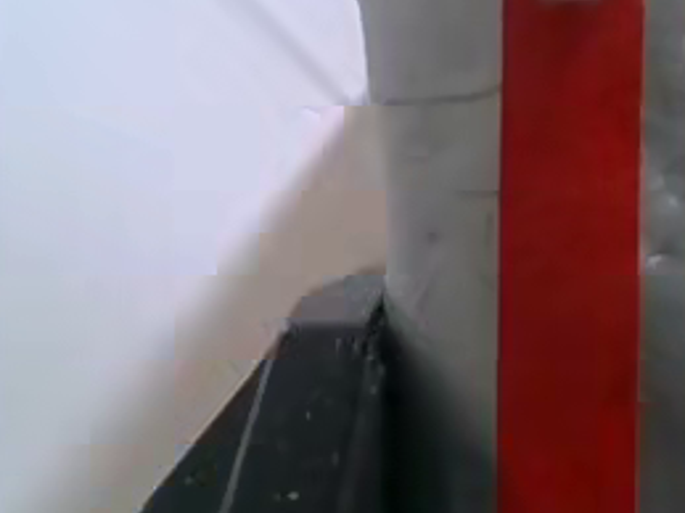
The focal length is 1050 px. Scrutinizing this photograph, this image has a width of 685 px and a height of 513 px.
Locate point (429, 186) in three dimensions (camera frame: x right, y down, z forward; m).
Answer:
(0.006, -0.005, 0.072)

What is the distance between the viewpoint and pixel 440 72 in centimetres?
7.0

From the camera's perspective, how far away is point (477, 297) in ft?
0.225

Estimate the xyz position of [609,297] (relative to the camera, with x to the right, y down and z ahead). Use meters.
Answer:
(0.017, 0.003, 0.064)

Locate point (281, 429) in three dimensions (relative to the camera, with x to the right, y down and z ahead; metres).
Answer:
(-0.004, 0.011, 0.068)

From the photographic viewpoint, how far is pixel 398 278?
2.99 inches

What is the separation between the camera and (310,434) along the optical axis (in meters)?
0.067

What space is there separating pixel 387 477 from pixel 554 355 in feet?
0.056

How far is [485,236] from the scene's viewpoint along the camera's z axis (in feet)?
0.223

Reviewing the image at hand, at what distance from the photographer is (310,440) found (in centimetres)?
6.7

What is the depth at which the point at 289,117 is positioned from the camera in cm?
61.9

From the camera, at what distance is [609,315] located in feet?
0.211

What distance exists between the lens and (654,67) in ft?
0.207
